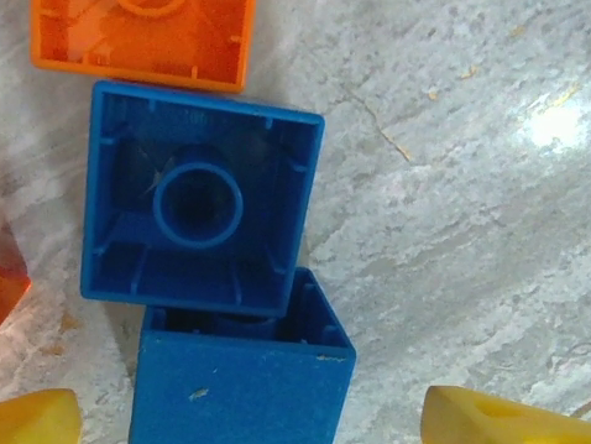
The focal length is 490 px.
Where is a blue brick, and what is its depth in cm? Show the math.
Pixel: (236, 418)
Edges: (135, 390), (341, 411)
Span in the image = √((341 − 135)² + (411 − 390)²) = 207 px
True span ≈ 3.1 cm
Depth = focal length × true span / span in the image = 490 × 3.1 / 207 = 7.3 cm
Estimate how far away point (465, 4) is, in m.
0.086
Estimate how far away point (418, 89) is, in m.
0.090
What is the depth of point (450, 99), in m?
0.092
